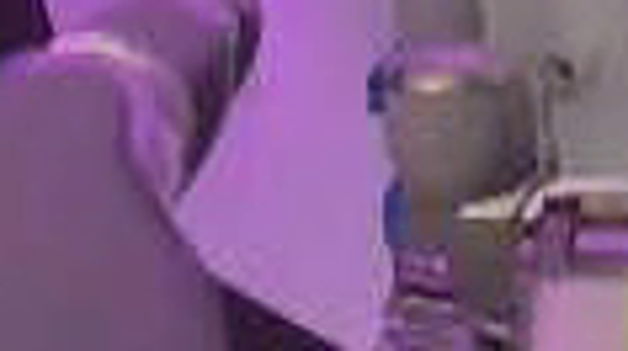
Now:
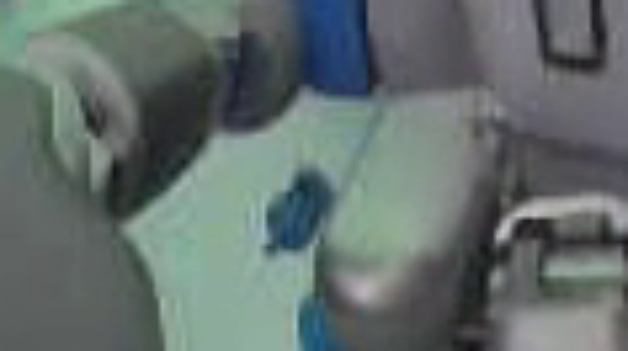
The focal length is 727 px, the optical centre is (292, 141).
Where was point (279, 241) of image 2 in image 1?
[379, 104]
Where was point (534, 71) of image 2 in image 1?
out of view
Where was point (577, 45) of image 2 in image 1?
out of view
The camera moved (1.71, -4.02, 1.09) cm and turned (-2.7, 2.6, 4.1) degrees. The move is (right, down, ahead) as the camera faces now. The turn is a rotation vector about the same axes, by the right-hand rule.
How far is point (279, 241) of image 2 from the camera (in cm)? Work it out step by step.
Match in image 1: (379, 104)
Lens distortion: too large to triangulate
Depth ≈ 18.8 cm
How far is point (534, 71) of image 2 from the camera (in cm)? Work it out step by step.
Match in image 1: out of view, so can't triangulate
Depth ≈ 12.2 cm
